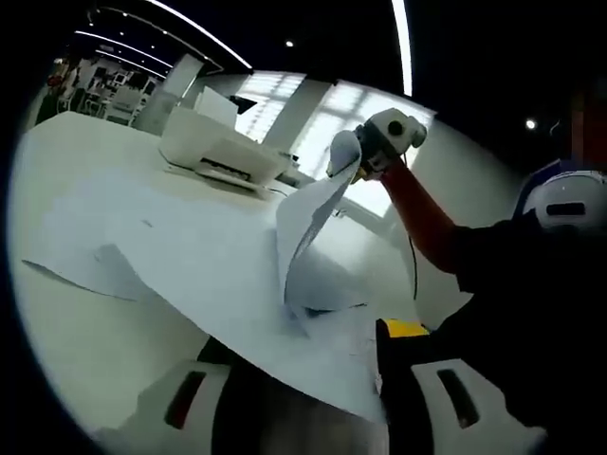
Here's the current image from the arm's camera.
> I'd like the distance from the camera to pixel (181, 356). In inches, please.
3.0 inches
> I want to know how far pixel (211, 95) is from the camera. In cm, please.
58.5 centimeters
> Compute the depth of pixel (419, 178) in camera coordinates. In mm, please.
2276 millimeters
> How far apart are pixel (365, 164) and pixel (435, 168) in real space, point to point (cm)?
252.3 centimeters
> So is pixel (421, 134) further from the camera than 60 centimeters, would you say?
No
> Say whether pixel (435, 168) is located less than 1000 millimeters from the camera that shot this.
No
